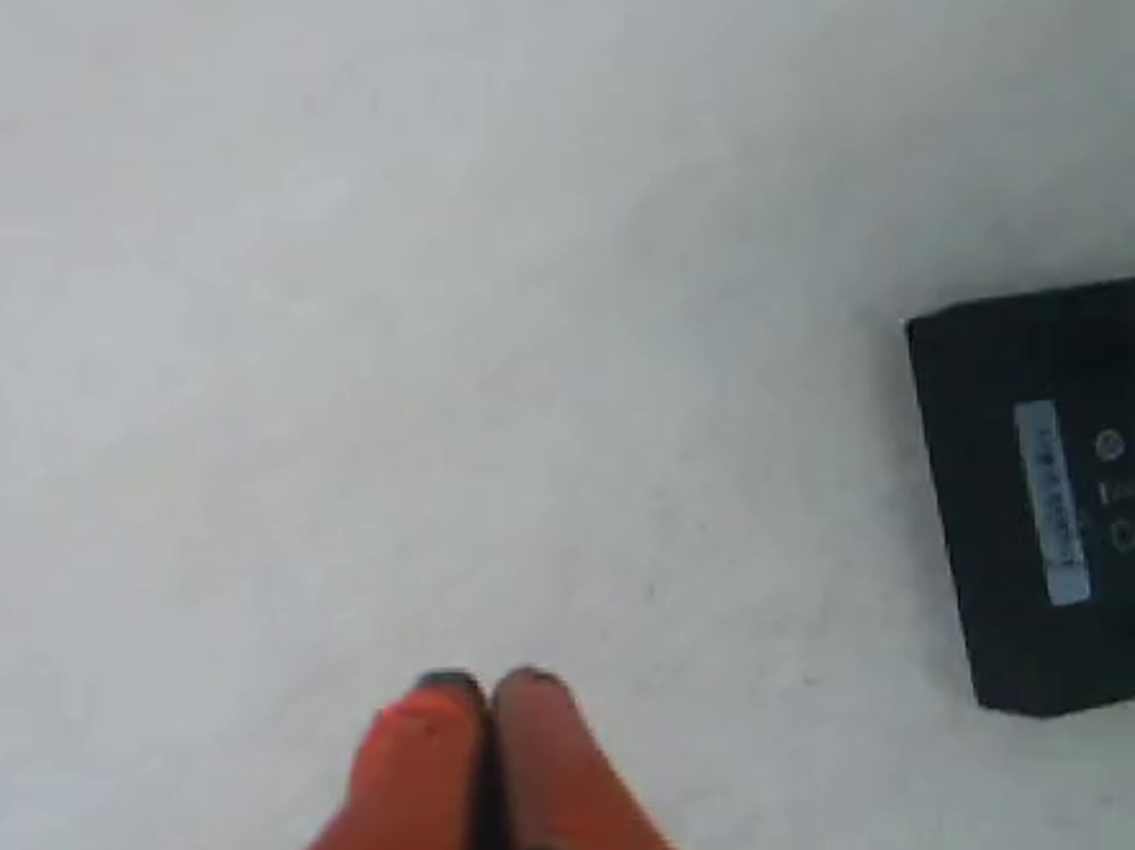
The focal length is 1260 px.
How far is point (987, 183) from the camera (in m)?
0.28
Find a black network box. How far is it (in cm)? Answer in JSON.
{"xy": [1090, 496], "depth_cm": 24.8}
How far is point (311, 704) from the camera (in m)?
0.24
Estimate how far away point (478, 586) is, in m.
0.25
